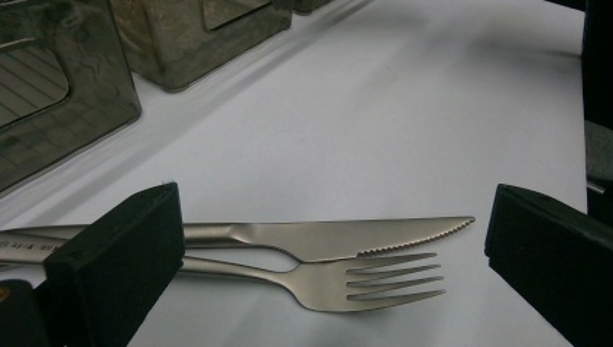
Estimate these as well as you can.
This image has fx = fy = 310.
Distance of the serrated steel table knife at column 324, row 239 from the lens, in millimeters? 156 millimeters
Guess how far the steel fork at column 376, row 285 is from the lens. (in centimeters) 14.4 centimeters
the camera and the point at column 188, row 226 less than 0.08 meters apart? No
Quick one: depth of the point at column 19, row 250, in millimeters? 128 millimeters
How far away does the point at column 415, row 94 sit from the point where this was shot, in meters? 0.255 meters
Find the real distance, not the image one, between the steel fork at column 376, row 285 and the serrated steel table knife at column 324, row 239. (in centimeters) 3.2 centimeters
